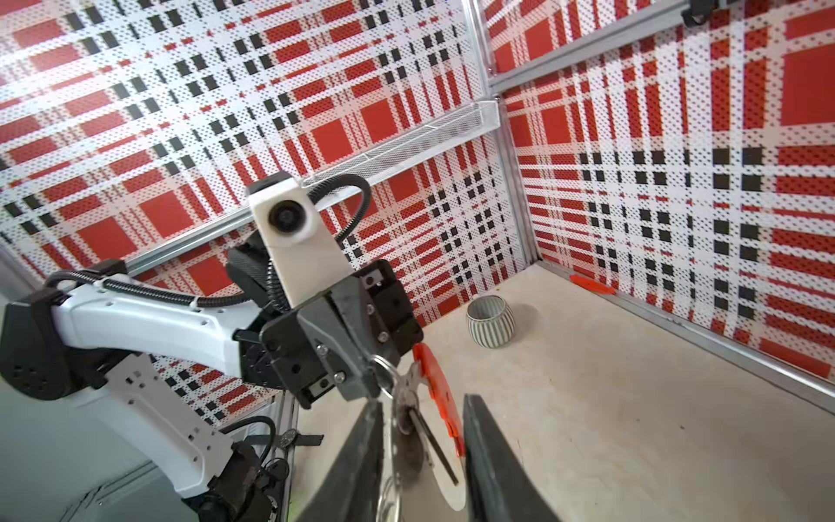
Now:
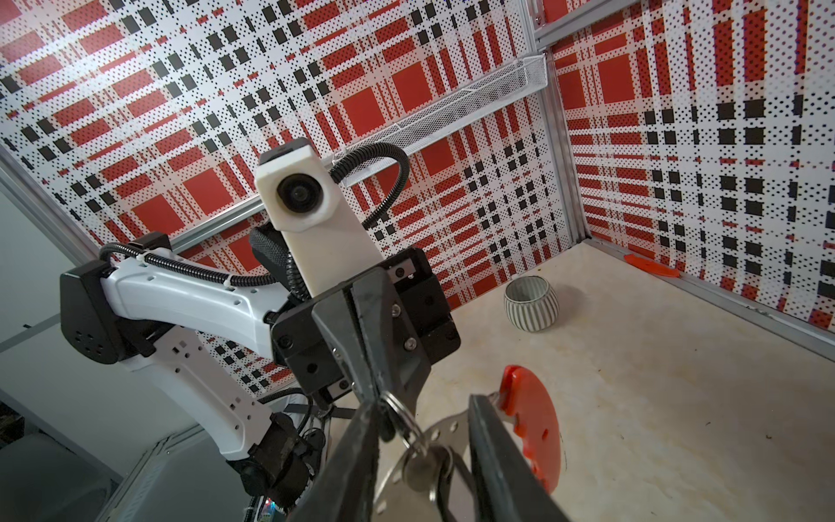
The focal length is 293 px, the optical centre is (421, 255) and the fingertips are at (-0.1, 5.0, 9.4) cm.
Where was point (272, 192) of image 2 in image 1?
[265, 215]
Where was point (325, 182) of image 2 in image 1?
[308, 207]
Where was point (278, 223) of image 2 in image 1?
[269, 241]
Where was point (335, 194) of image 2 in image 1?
[316, 217]
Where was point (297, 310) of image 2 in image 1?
[283, 317]
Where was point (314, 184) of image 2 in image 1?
[299, 209]
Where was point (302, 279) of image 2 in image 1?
[283, 291]
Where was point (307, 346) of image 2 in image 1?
[291, 349]
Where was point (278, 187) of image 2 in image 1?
[270, 211]
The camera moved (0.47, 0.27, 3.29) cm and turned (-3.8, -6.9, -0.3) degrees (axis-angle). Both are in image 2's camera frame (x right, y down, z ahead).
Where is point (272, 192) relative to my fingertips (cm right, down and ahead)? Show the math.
In image 1: (265, 215)
Lens distortion: small
Corrected for the turn = (265, 215) rotated by (3.8, 6.9, 0.3) degrees = (307, 197)
Shift in x = 307 - 272 = 35 px
Pixels from centre = 307 - 421 = -114 px
Depth = (focal length · move right - pixels from centre · move ahead) / shift = (293 · 0.47 - (-114) · 3.29) / 35 = (137.71 - (-375.06)) / 35 = 512.77 / 35 = 14.7 cm
Right of the camera ≈ -7.6 cm
Down from the camera ≈ -3.0 cm
Offset = (right, down, depth) - fingertips = (-7.6, -3.0, 14.7) - (-0.1, 5.0, 9.4) = (-7.5, -8.0, 5.3) cm
Between the fingers? no
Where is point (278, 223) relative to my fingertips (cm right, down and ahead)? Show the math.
In image 1: (269, 241)
Lens distortion: small
Corrected for the turn = (269, 241) rotated by (3.8, 6.9, 0.3) degrees = (311, 222)
Shift in x = 311 - 278 = 33 px
Pixels from centre = 311 - 421 = -110 px
Depth = (focal length · move right - pixels from centre · move ahead) / shift = (293 · 0.47 - (-110) · 3.29) / 33 = (137.71 - (-361.9)) / 33 = 499.61 / 33 = 15.1 cm
Right of the camera ≈ -7.4 cm
Down from the camera ≈ -1.5 cm
Offset = (right, down, depth) - fingertips = (-7.4, -1.5, 15.1) - (-0.1, 5.0, 9.4) = (-7.3, -6.5, 5.7) cm
Between the fingers? no
